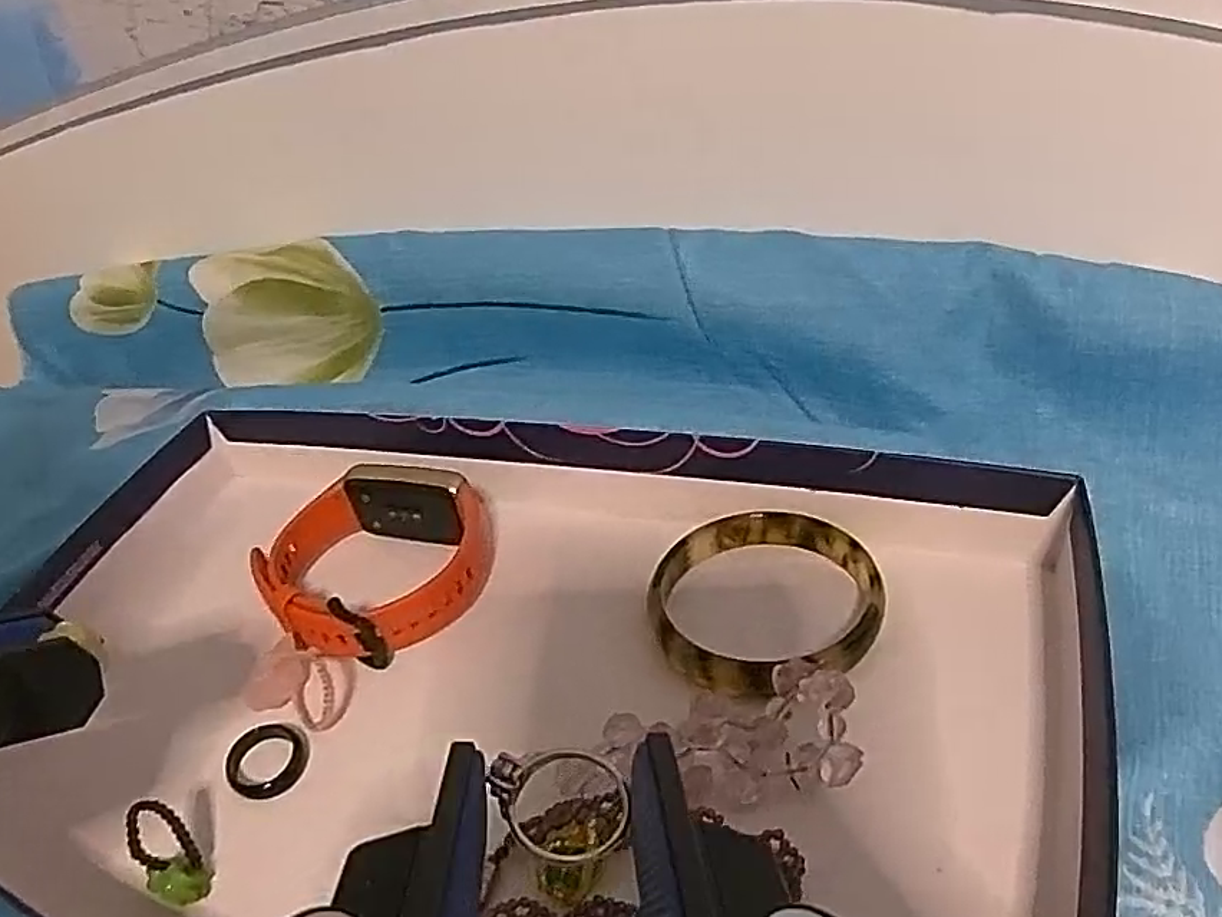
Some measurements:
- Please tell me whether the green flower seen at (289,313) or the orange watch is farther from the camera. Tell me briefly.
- It's the green flower.
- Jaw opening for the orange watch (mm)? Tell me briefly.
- That'd be about 67 mm.
